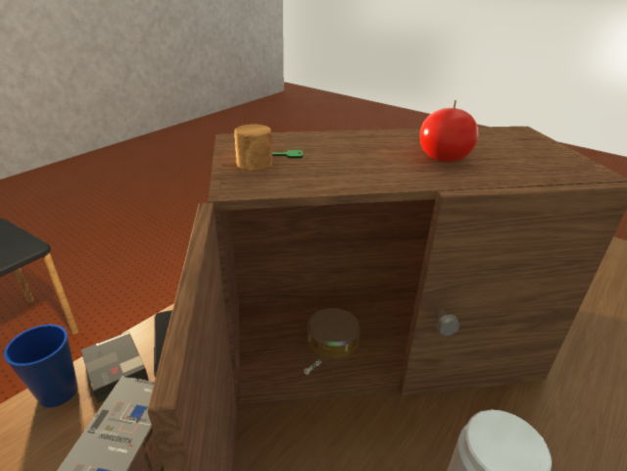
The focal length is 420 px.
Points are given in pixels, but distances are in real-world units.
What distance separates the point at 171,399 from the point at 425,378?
45.2 centimetres

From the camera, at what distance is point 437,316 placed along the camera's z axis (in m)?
0.530

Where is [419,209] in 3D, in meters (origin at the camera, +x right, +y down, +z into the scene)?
(0.178, -0.043, 0.702)

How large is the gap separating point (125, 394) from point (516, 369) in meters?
0.525

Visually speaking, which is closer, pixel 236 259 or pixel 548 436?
pixel 548 436

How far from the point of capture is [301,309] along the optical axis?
2.460ft

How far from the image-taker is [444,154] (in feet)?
1.618

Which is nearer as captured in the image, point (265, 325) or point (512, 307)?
point (512, 307)

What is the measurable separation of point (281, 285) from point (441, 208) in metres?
0.372

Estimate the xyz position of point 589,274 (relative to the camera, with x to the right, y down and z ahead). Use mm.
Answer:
(350, 49, 533)

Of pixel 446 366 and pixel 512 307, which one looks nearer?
pixel 512 307

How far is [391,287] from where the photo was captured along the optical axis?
2.576 ft

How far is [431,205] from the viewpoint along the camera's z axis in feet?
2.303

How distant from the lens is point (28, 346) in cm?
57.7

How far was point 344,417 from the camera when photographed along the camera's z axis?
0.581 m

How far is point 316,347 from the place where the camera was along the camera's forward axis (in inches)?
25.68

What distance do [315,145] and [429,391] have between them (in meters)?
0.386
